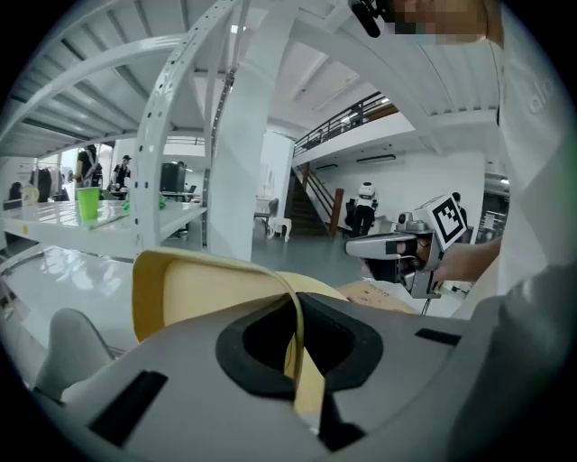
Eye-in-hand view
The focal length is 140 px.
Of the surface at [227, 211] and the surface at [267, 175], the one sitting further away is the surface at [267, 175].
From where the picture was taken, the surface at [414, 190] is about 2.58 m away.
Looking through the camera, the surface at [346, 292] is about 1.21 m away.
